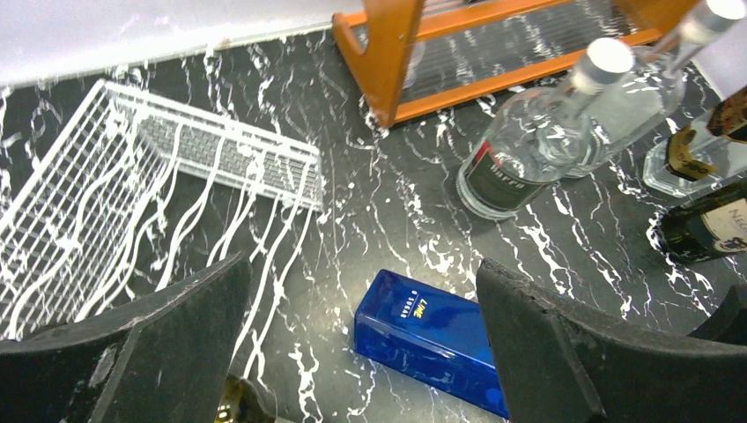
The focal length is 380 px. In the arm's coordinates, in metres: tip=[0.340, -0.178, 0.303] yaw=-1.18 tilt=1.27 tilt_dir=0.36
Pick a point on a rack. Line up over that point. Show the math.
Rack: pixel (131, 177)
Where the gripper would land: (336, 331)
Gap right in the picture ≈ -0.251 m
Gap up in the picture ≈ 0.171 m
Picture right, in the arm's axes = (cos(yaw), sin(yaw)) = (cos(-1.18), sin(-1.18)) = (0.381, -0.925)
Picture up, in the arm's axes = (-sin(yaw), cos(yaw)) = (0.925, 0.381)
Move = gap right × picture right + gap up × picture up = -0.251 × (0.381, -0.925) + 0.171 × (0.925, 0.381) = (0.063, 0.297) m
Target = tip + move = (0.340, -0.178) + (0.063, 0.297) = (0.403, 0.119) m
Length of the move = √(0.063² + 0.297²) = 0.304 m
Lined up before the move (within 0.02 m)? 0.304 ≥ 0.02, so no
